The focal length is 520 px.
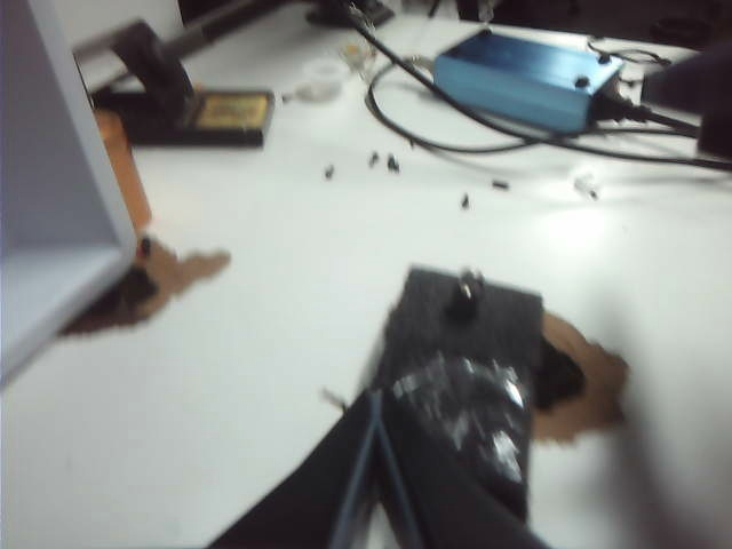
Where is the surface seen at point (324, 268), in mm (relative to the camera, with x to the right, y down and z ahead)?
(-31, -5, 309)

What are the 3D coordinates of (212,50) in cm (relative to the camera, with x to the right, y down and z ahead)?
(-17.5, -24.1, 55.7)

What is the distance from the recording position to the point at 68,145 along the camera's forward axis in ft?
0.806

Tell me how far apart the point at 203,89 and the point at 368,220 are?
224 millimetres

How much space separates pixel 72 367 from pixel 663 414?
0.935 feet

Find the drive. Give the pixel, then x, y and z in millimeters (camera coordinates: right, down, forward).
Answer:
(468, 289), at (43, 6, 239)

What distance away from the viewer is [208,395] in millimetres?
246

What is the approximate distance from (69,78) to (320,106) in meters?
0.252

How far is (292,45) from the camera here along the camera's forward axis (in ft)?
1.880

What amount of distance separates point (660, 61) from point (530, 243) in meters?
0.374

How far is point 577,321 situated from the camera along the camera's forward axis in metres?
0.282

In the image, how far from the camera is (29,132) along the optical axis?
0.238 metres

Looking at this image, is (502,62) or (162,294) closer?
(162,294)

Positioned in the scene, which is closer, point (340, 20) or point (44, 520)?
point (44, 520)

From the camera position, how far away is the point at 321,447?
0.075m

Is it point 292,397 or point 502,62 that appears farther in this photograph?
point 502,62

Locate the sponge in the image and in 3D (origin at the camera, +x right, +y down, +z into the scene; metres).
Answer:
(458,356), at (0.035, 0.034, 0.218)

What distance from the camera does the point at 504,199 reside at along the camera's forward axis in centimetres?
36.3

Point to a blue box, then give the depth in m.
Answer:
(526, 74), 0.433 m

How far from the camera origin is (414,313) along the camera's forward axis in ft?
0.787
